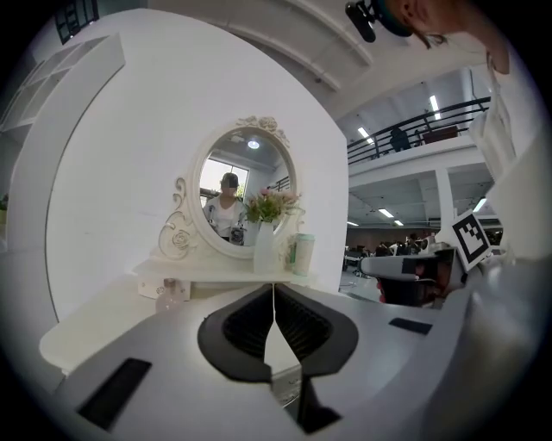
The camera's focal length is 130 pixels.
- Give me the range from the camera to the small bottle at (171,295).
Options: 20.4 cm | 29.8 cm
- 29.8 cm
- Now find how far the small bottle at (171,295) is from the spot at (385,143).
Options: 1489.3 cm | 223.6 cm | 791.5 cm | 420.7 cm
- 420.7 cm
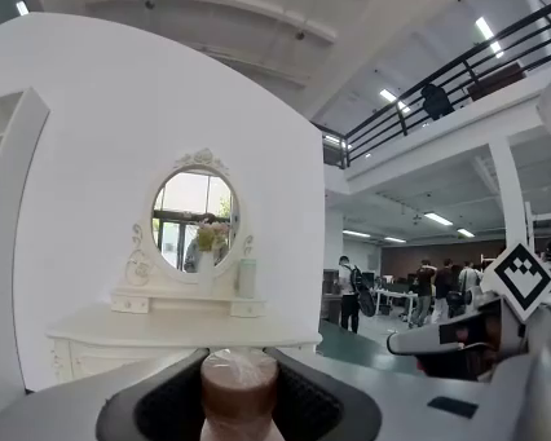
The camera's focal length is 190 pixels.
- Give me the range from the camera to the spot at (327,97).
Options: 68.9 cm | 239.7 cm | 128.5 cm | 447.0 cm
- 447.0 cm
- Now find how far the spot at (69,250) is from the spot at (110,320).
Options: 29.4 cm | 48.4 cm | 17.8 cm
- 48.4 cm
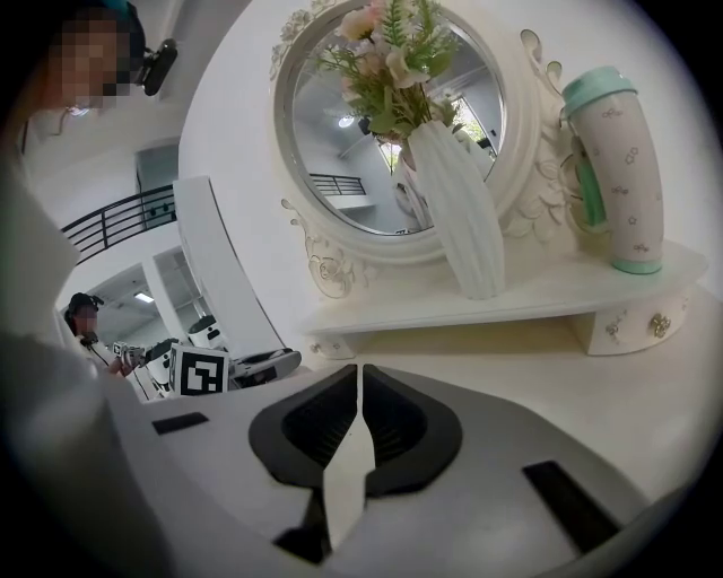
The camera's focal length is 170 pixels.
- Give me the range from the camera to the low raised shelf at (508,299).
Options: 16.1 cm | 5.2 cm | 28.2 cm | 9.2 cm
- 16.1 cm
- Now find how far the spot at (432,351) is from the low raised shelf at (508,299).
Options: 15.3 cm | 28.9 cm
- 15.3 cm
